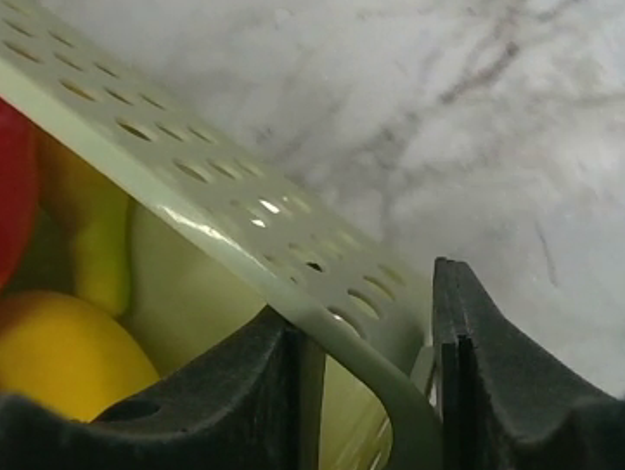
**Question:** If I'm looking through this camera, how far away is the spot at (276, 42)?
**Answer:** Its depth is about 23.3 cm.

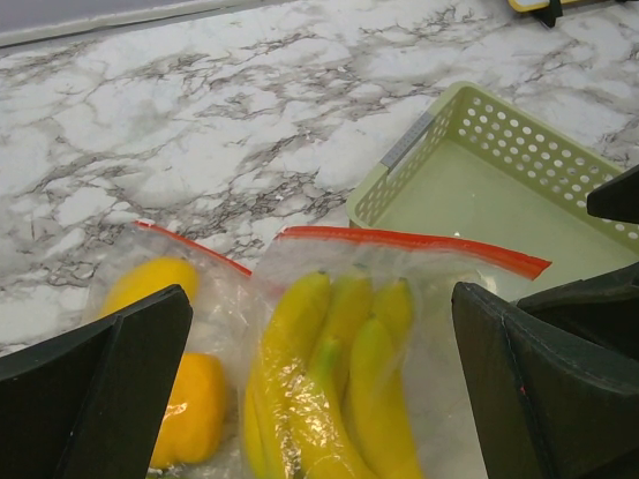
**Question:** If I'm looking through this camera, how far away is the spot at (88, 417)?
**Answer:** Its depth is about 9.1 cm.

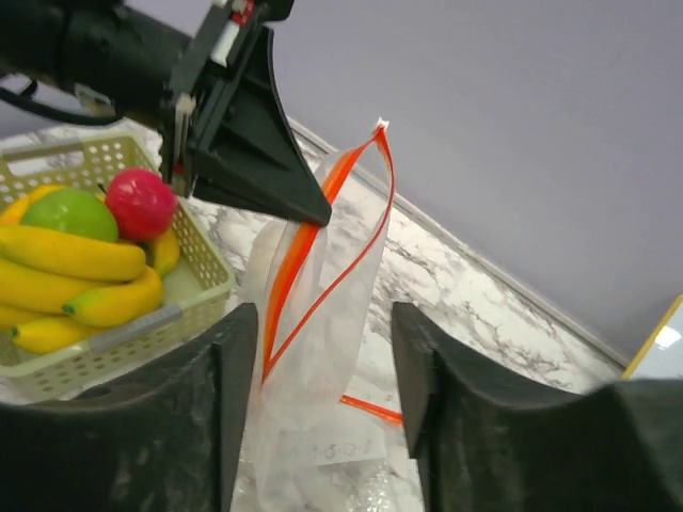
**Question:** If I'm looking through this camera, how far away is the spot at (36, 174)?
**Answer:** Its depth is about 50.9 cm.

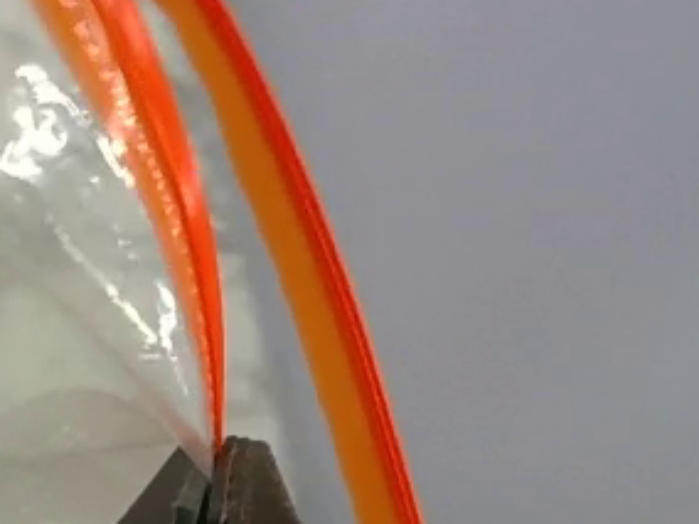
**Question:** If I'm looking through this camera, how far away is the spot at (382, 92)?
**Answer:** Its depth is about 72.5 cm.

